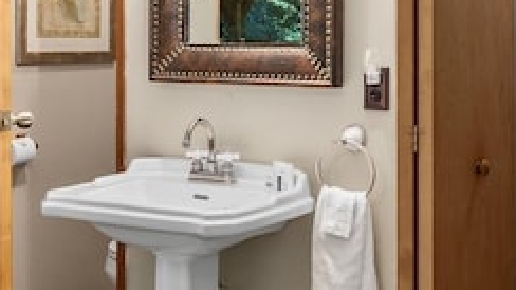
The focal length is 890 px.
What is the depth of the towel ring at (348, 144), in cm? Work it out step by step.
Edges: (364, 128), (364, 192)
Physical size ≈ 17.8 cm
Size in the image = 192 - 128 = 64 px
Distance from the camera = focal length × physical size / size in the image = 890 × 17.8 / 64 = 247.5 cm
